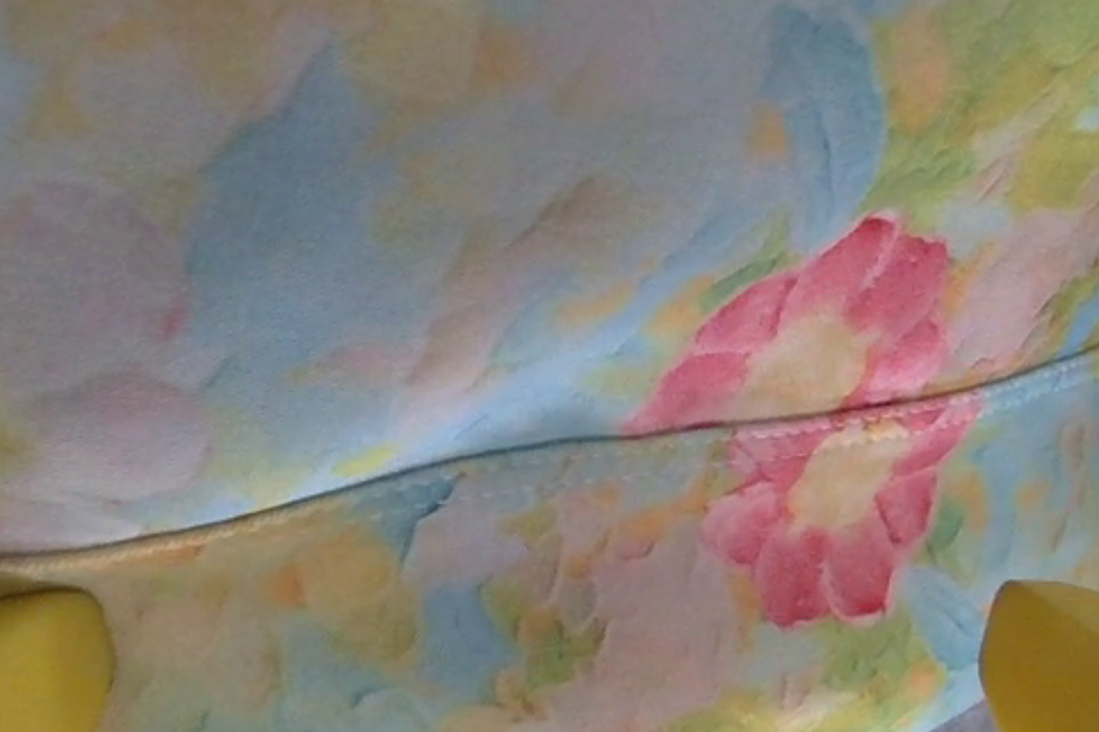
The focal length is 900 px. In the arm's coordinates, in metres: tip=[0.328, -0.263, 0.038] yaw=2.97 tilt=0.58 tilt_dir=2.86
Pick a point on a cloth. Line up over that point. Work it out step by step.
Cloth: pixel (466, 204)
Going straight down, the gripper lands at: (451, 529)
Offset right in the picture ≈ 0.003 m
Offset up in the picture ≈ 0.042 m
Picture right, in the arm's axes = (cos(yaw), sin(yaw)) = (cos(2.97), sin(2.97)) = (-0.985, 0.171)
Picture up, in the arm's axes = (-sin(yaw), cos(yaw)) = (-0.171, -0.985)
Move = offset right × picture right + offset up × picture up = 0.003 × (-0.985, 0.171) + 0.042 × (-0.171, -0.985) = (-0.010, -0.041) m
New position = tip + move = (0.328, -0.263) + (-0.010, -0.041) = (0.318, -0.304) m
Distance to move = √((-0.010)² + (-0.041)²) = 0.042 m
Already lined up (within 0.02 m)? 0.042 ≥ 0.02, so no
